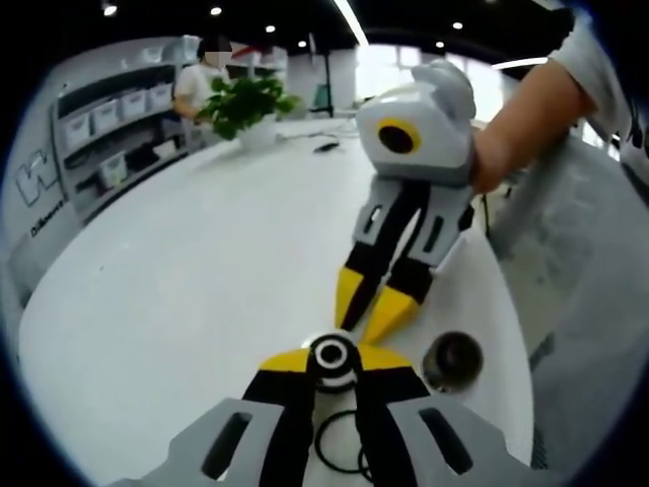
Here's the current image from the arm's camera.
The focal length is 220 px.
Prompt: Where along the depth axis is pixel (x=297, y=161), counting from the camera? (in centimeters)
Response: 50.8

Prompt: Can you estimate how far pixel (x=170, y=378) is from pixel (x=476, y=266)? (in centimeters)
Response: 30.8

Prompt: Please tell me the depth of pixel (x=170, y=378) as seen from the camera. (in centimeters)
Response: 11.3

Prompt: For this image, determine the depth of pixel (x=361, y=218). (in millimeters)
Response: 168

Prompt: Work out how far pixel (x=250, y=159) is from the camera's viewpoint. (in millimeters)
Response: 590

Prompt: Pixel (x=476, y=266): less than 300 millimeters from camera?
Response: Yes

